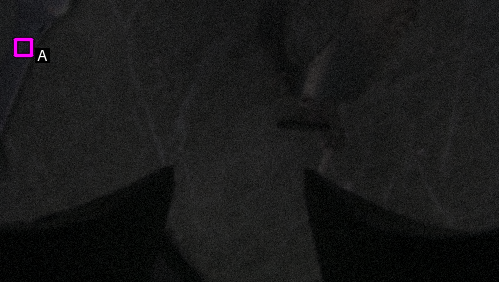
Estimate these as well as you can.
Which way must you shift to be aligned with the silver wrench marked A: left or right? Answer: Left.
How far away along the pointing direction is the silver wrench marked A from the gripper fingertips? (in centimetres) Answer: 11.5 cm.
